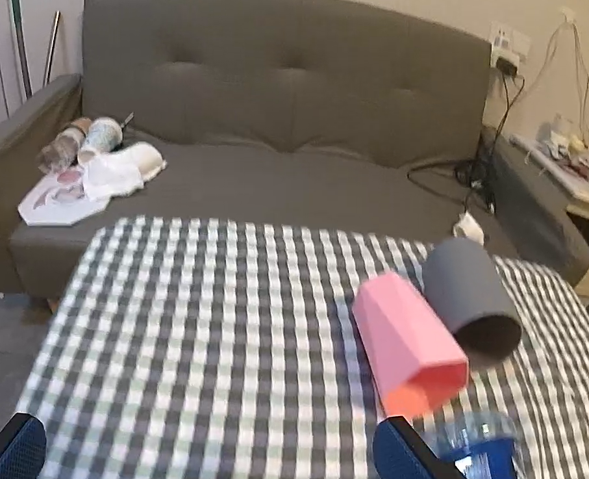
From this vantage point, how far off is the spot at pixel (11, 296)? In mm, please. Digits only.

880

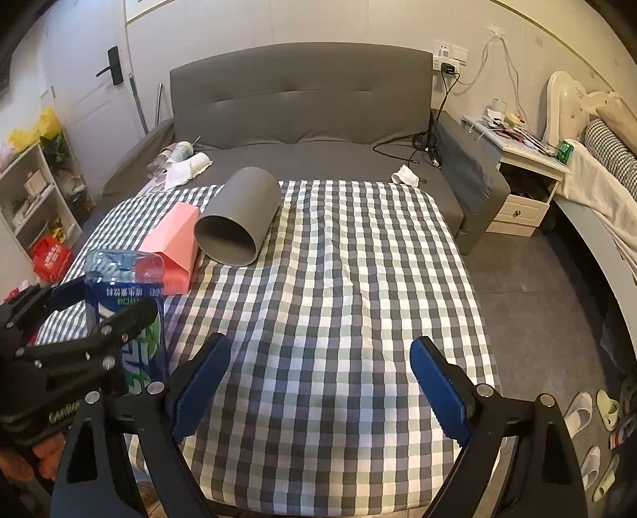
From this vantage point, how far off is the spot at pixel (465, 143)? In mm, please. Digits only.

675

